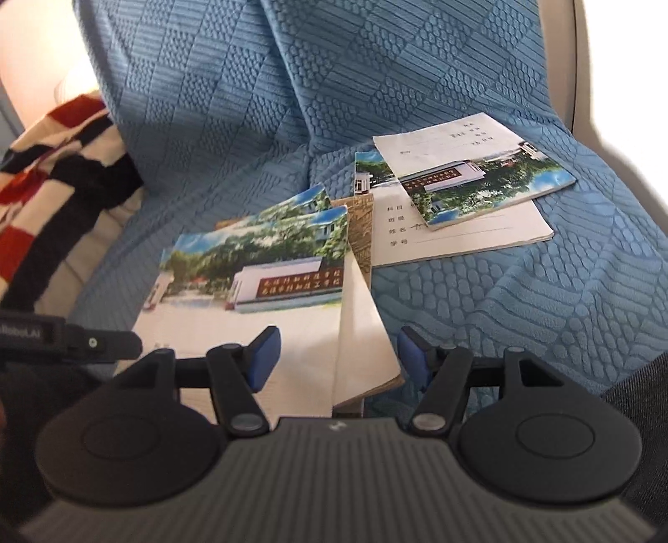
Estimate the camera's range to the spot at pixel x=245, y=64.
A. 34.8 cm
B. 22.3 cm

A

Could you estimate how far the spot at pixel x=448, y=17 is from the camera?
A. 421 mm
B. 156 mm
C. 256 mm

C

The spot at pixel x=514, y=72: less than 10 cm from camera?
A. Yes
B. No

B

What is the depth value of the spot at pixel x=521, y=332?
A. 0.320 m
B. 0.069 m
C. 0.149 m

C

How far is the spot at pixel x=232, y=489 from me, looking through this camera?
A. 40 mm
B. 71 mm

A

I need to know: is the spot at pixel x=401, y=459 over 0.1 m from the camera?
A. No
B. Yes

A

